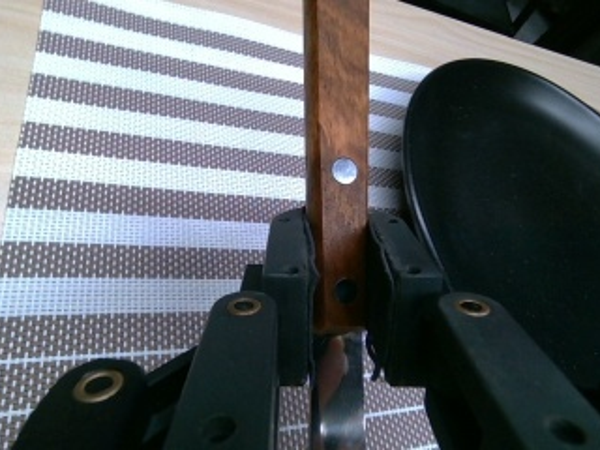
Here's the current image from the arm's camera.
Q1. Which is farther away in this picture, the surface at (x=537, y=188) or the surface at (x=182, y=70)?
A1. surface at (x=537, y=188)

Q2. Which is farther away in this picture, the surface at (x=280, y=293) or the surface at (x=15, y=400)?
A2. surface at (x=15, y=400)

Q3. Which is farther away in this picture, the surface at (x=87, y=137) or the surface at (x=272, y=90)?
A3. surface at (x=272, y=90)

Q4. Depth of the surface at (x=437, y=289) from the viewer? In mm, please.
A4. 77

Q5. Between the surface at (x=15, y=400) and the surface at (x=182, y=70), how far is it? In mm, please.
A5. 135

